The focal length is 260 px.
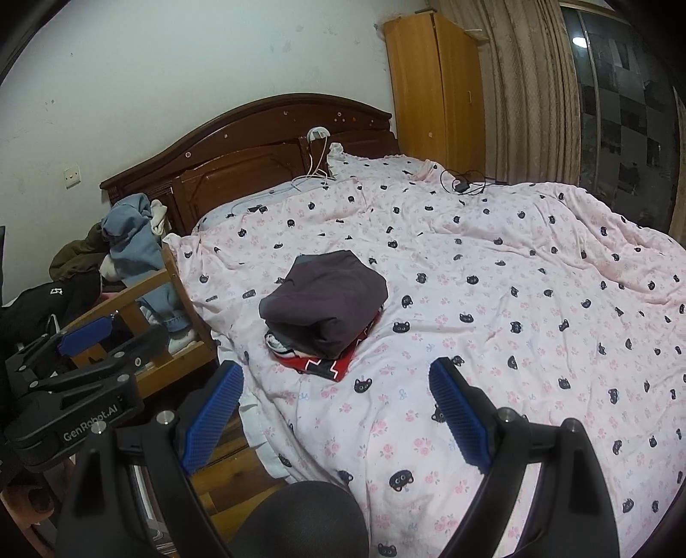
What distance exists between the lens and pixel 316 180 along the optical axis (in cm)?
110.8

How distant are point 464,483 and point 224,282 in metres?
0.657

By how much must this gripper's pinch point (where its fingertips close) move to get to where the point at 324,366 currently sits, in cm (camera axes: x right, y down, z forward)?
(-1.9, 9.0, 29.0)

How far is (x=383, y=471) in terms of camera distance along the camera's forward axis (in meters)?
0.282

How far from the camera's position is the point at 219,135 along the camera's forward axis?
0.991m

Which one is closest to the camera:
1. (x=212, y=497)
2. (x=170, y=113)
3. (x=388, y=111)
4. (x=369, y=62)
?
(x=212, y=497)

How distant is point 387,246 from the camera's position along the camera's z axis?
771mm

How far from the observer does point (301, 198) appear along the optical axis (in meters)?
0.938

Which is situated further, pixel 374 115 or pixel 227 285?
pixel 374 115

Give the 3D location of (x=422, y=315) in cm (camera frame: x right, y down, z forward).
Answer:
(17.8, 5.5, 52.0)

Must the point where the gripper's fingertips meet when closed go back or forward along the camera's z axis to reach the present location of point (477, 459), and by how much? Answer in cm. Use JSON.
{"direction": "back", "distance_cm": 6.2}

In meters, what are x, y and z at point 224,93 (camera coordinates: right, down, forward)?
(-0.530, -0.929, 0.919)

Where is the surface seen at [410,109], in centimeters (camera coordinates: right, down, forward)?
(50.0, -118.9, 141.2)

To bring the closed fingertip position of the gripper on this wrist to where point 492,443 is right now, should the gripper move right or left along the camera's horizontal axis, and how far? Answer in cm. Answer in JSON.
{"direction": "right", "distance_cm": 5.2}

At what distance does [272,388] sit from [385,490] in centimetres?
25.4

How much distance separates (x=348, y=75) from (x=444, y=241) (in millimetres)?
1261

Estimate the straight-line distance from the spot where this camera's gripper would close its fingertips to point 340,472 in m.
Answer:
0.270

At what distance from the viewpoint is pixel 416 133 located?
148.5 centimetres

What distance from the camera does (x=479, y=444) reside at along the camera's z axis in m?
0.070

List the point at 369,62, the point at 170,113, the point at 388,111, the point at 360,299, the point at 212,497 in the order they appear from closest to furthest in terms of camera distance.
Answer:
1. the point at 360,299
2. the point at 212,497
3. the point at 170,113
4. the point at 369,62
5. the point at 388,111

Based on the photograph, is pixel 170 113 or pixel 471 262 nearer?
pixel 471 262

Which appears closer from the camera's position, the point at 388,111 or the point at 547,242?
the point at 547,242

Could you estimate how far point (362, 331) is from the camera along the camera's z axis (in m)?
0.481

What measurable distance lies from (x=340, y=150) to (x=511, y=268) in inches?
42.22

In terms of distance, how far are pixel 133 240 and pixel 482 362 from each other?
100.2cm

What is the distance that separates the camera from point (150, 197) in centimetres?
90.5

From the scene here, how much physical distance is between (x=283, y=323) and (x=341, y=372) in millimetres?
123
